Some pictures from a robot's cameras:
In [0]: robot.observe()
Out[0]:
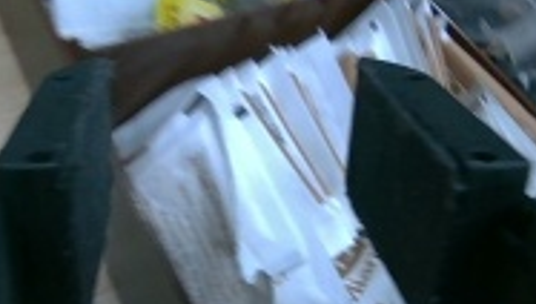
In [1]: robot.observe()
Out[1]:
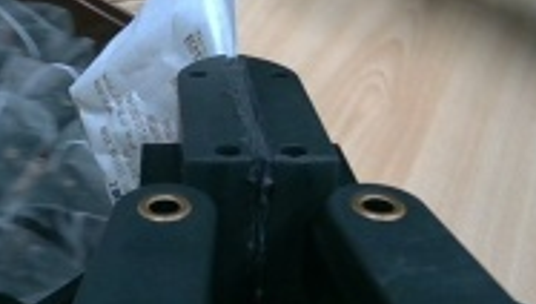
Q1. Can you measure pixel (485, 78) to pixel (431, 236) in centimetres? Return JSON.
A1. {"estimate_cm": 34.3}

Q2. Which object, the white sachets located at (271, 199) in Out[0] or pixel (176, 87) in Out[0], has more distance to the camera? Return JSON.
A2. {"estimate": "pixel (176, 87) in Out[0]"}

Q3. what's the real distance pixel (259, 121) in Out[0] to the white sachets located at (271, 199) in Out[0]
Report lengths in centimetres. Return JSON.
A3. {"estimate_cm": 2.6}

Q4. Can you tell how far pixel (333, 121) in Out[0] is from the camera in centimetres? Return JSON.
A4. {"estimate_cm": 19.1}

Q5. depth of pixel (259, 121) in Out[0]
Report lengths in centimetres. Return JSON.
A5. {"estimate_cm": 18.5}

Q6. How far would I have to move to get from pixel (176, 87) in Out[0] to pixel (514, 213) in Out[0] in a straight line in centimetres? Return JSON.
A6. {"estimate_cm": 13.6}

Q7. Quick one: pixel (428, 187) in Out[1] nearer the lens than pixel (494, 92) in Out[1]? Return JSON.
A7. {"estimate": true}

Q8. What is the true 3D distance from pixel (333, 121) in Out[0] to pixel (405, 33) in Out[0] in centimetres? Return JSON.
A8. {"estimate_cm": 4.0}

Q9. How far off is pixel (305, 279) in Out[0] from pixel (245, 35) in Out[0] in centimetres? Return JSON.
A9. {"estimate_cm": 8.1}

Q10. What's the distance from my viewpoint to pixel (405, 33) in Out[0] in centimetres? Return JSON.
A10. {"estimate_cm": 20.4}

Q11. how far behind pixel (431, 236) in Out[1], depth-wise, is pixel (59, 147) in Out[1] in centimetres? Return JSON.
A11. {"estimate_cm": 12.6}

